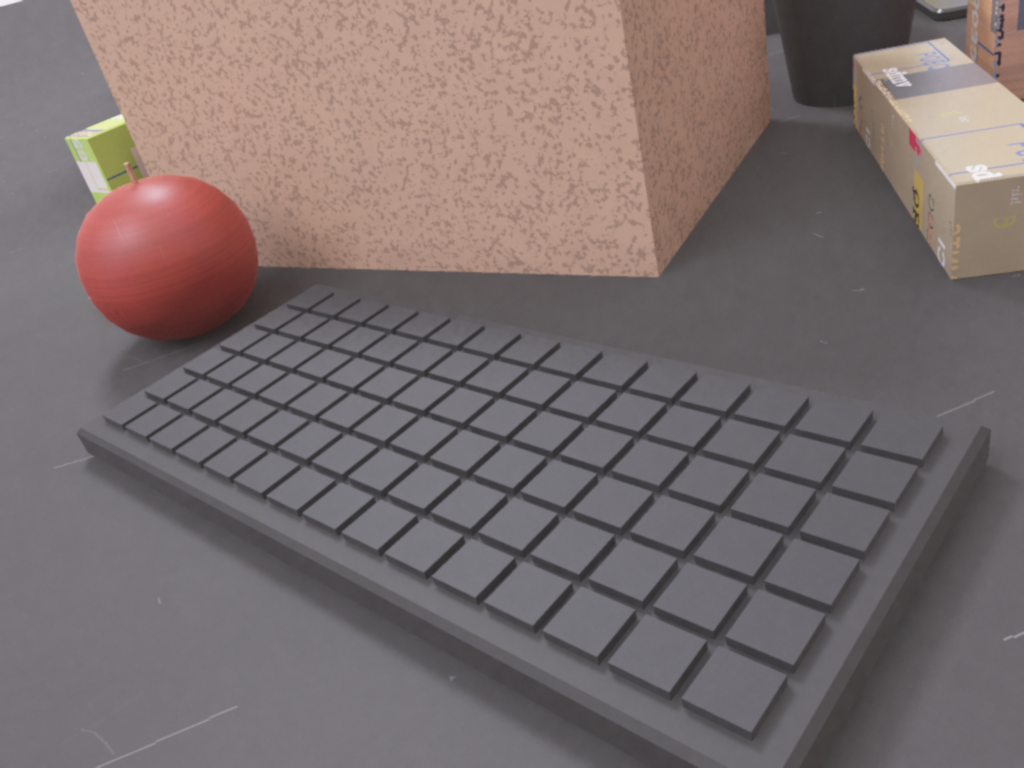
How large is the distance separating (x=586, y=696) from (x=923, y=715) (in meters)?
0.07

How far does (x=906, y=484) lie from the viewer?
0.23 meters

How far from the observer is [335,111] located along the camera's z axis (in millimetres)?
419

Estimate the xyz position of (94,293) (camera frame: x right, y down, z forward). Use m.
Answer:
(-0.192, -0.042, 0.406)

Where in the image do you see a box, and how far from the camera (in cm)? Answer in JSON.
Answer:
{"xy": [947, 151], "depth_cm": 33.8}

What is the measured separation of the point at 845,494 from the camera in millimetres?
229

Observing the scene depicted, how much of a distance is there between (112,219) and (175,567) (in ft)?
0.60

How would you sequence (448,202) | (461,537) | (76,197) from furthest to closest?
(76,197)
(448,202)
(461,537)

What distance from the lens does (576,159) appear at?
1.227ft

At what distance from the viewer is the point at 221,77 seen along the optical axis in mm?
439

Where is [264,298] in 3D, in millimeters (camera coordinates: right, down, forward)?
(-130, -45, 465)

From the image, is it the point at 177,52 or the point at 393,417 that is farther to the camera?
the point at 177,52

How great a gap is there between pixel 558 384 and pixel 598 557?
84 mm

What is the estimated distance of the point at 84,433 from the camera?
353mm

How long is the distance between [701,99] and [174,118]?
27.4 centimetres

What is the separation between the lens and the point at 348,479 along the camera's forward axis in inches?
11.24

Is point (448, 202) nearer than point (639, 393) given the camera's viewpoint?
No

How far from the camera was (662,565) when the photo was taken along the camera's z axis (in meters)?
0.22
